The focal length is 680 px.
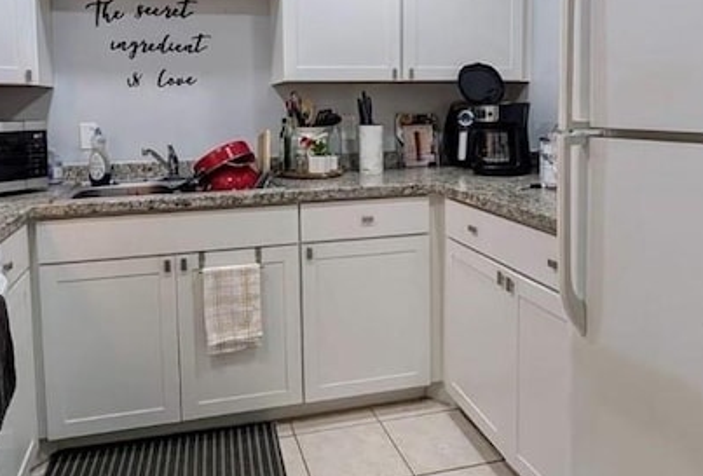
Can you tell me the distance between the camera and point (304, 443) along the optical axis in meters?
2.50

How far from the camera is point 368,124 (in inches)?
116

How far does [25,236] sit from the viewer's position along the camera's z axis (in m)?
2.16

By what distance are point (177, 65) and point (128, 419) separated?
4.91 feet

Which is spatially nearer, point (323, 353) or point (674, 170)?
point (674, 170)

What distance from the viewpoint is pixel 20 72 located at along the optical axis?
2.44m

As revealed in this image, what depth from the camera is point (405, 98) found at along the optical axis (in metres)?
3.22

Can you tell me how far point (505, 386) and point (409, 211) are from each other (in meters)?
0.77

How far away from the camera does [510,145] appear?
109 inches

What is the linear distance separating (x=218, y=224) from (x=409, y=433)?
1.05 metres

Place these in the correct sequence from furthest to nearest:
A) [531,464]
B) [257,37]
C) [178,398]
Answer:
[257,37]
[178,398]
[531,464]

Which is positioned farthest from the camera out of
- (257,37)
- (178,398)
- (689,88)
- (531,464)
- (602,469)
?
(257,37)

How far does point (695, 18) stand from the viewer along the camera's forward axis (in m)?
1.04

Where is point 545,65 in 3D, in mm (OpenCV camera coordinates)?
(849, -763, 3034)

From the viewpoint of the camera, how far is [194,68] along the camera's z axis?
2.94m

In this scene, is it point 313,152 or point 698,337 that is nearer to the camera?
point 698,337

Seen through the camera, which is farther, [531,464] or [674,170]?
[531,464]

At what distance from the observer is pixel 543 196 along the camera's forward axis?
7.29 ft

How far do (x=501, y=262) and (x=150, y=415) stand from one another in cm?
135

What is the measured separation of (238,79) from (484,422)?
1.77m

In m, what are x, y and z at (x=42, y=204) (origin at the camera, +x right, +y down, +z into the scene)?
(-1.03, -0.11, 2.21)

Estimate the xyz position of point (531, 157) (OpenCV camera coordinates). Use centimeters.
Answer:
(79, -35, 303)

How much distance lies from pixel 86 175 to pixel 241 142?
68cm
